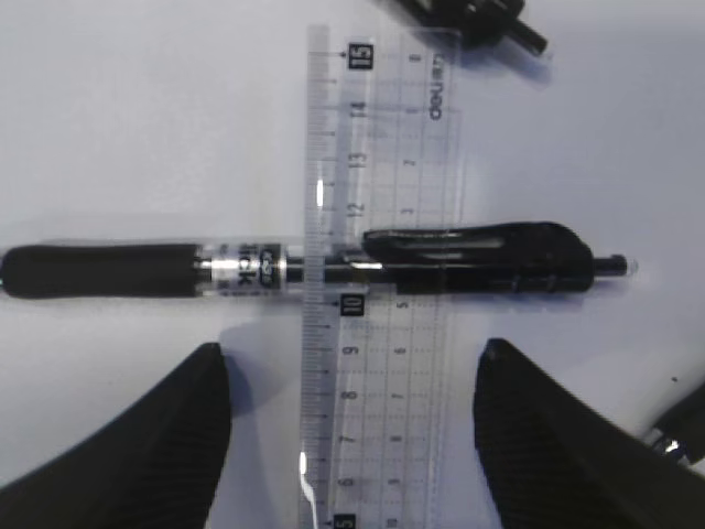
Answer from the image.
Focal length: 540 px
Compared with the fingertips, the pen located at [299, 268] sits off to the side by 11 millimeters left.
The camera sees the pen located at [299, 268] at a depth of 119 millimeters.
